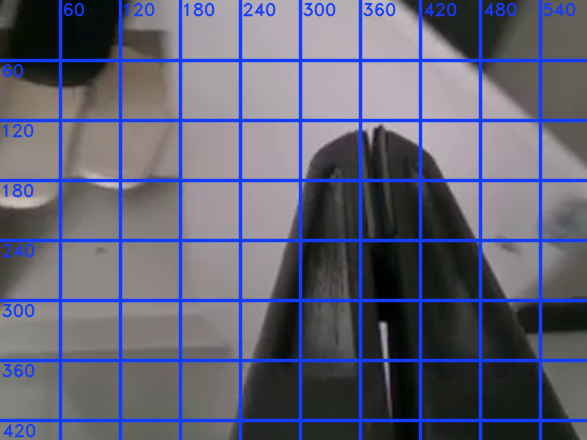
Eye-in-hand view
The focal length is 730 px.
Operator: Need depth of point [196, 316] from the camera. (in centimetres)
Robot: 96.8 cm
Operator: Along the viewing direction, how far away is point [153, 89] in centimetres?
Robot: 70.6 cm
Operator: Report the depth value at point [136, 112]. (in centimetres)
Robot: 70.6 cm
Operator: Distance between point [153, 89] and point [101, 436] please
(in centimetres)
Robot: 46.3 cm
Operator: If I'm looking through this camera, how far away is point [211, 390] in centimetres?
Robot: 95.5 cm
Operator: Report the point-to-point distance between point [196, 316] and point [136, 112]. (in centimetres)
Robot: 35.1 cm
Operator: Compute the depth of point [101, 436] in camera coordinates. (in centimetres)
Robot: 92.2 cm
